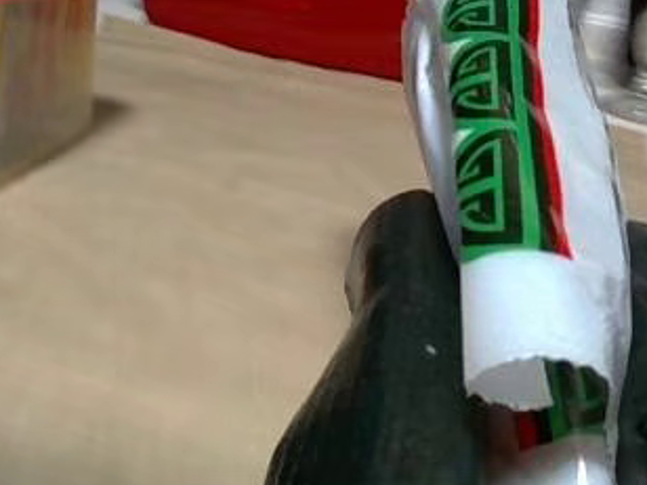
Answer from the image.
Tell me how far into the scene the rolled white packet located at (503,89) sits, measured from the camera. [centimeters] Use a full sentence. In this image, the depth of the rolled white packet located at (503,89) is roughly 7.4 cm.
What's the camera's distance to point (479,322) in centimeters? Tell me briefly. The distance between the lens and point (479,322) is 6.4 cm.
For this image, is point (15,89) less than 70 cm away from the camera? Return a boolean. true
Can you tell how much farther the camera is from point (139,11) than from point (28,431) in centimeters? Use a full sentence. In this image, point (139,11) is behind point (28,431) by roughly 41.2 cm.
